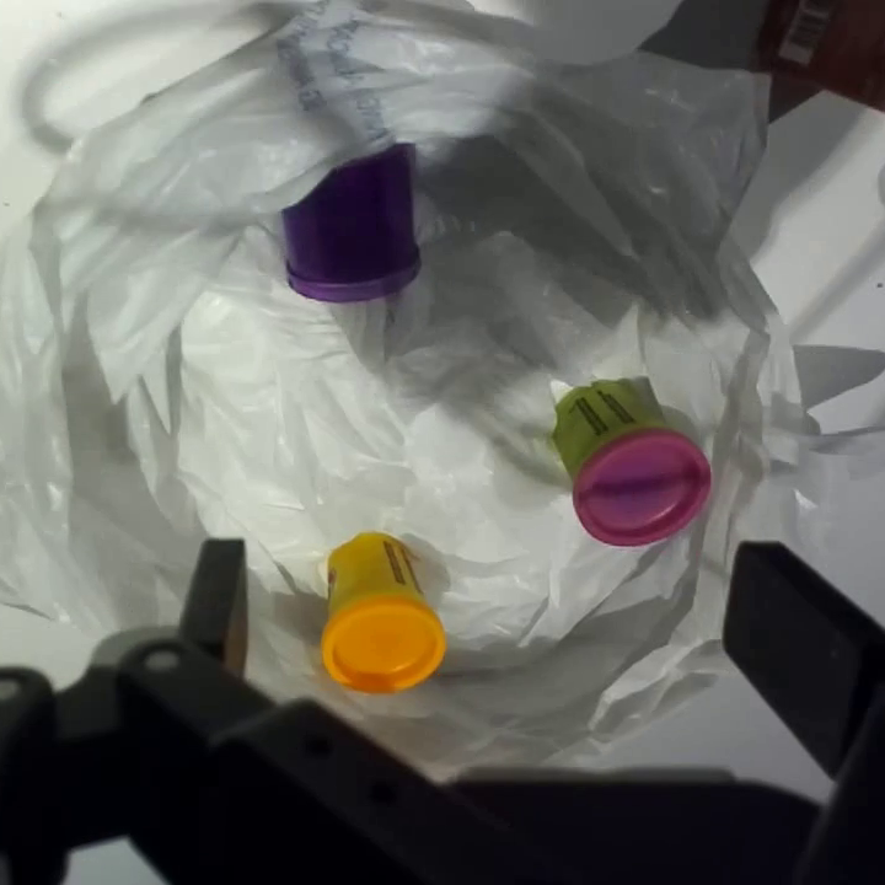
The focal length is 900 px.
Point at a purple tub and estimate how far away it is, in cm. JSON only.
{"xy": [350, 228], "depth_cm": 28.4}
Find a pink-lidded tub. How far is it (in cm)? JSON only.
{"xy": [628, 462], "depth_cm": 33.3}
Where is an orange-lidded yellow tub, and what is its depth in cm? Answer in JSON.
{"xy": [381, 607], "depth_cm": 36.0}
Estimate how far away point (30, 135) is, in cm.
29.9
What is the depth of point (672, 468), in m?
0.34
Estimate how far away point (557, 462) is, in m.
0.38
